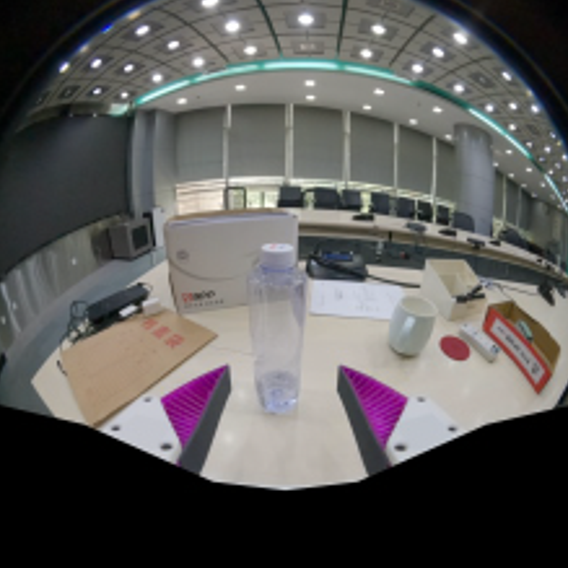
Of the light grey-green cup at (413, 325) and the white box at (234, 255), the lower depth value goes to the light grey-green cup.
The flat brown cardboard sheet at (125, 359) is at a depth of 354 millimetres.
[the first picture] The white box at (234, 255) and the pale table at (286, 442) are 398 millimetres apart.
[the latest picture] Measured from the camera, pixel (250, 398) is 319 millimetres away.
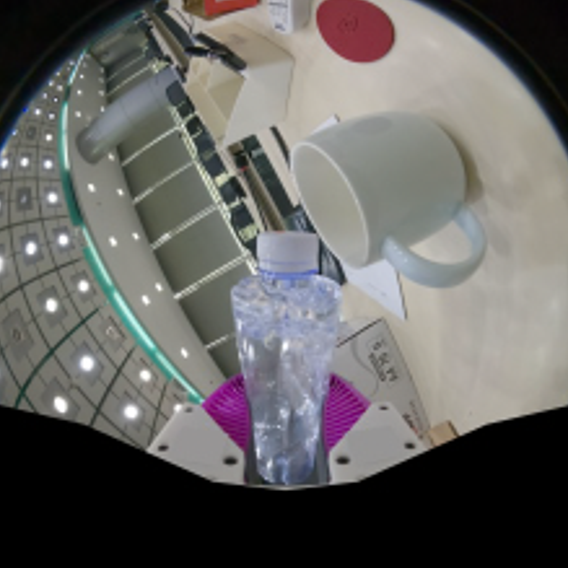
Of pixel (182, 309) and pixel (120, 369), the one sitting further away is pixel (182, 309).
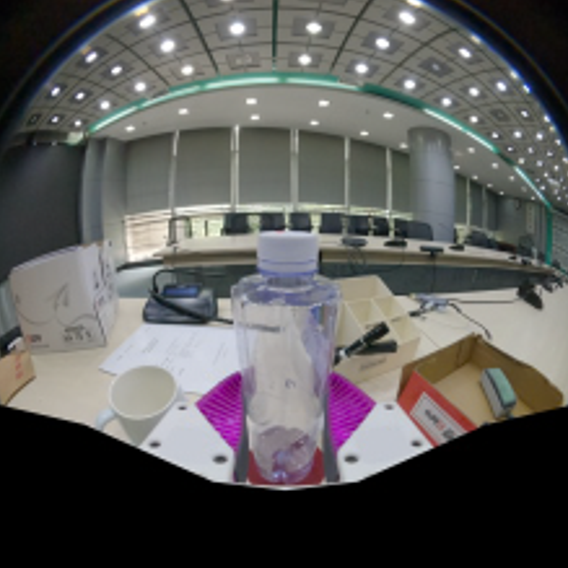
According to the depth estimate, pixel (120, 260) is 4004 millimetres from the camera.
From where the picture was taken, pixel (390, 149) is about 4987 millimetres away.
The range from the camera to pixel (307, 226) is 4973 millimetres.
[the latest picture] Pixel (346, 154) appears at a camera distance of 4873 millimetres.
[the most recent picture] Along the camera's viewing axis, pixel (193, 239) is 2290 millimetres out.
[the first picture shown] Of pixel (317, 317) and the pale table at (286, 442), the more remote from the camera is pixel (317, 317).
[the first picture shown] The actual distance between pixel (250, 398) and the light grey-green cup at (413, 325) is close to 307 millimetres.
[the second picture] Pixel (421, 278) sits 91 millimetres from the camera.
